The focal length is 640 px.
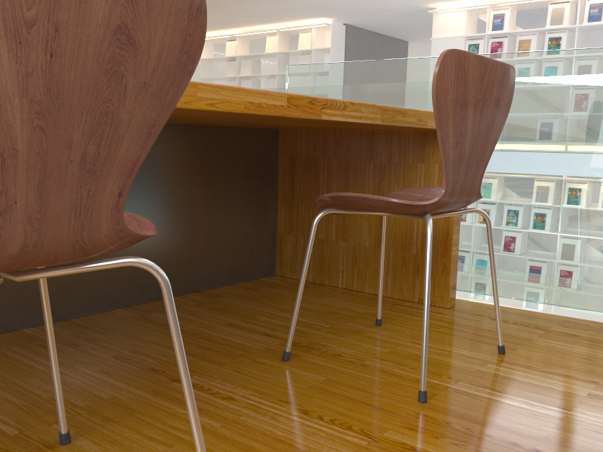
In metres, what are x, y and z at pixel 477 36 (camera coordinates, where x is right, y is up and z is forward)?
(2.23, 2.40, 8.11)

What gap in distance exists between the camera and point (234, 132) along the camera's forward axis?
222 cm

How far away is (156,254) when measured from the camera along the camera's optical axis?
78.9 inches

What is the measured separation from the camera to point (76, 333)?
166 centimetres

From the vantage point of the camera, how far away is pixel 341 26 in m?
9.64

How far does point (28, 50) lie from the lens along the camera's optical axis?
582 millimetres

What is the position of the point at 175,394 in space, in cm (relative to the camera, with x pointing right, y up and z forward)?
(-25, -34, 128)

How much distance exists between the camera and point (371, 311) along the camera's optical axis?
197cm

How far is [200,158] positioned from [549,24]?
6655 mm

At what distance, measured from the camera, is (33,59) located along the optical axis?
59cm

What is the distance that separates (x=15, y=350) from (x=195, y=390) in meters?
0.51

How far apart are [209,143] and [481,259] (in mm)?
971

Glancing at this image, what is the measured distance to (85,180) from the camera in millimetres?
668

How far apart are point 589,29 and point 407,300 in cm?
665

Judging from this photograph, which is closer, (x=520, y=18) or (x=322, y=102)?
(x=322, y=102)

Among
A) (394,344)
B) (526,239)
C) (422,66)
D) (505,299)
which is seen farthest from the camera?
(505,299)

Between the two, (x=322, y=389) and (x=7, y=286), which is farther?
(x=7, y=286)

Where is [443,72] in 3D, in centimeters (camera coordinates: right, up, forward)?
(27, 29, 122)

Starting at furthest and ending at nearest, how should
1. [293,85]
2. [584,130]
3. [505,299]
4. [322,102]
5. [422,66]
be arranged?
[505,299]
[293,85]
[422,66]
[584,130]
[322,102]

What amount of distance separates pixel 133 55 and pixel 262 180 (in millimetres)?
1680

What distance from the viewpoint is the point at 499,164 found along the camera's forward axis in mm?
2016

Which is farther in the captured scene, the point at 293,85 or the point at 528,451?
the point at 293,85

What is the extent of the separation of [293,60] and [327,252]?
1247 centimetres
